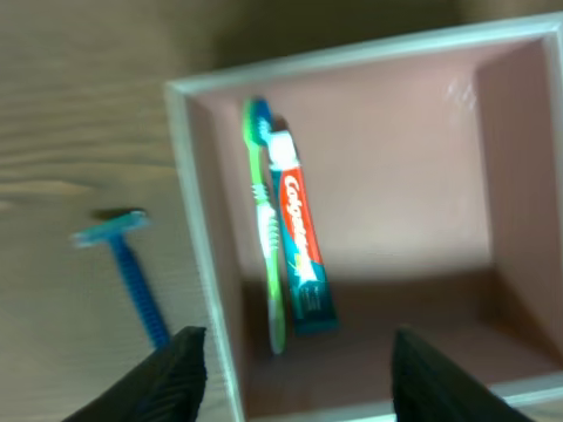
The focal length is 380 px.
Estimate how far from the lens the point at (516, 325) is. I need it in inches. around 10.3 inches
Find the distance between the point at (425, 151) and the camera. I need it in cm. around 27.1 centimeters
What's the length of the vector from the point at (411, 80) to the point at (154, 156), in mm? around 190 millimeters
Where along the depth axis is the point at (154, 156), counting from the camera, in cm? around 27.7 centimeters
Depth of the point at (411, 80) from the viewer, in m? around 0.264 meters
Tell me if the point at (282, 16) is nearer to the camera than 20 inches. yes
